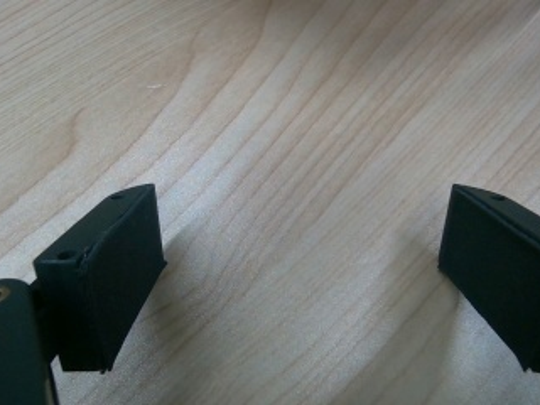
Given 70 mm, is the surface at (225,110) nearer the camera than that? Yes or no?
no
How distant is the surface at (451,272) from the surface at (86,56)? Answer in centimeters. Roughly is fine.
Around 15 cm.
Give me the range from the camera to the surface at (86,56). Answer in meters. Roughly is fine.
Estimated at 0.14 m.
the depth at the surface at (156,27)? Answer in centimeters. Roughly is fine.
Approximately 15 cm.
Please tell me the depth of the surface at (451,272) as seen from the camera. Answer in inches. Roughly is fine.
4 in.
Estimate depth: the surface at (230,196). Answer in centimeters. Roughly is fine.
Around 11 cm.
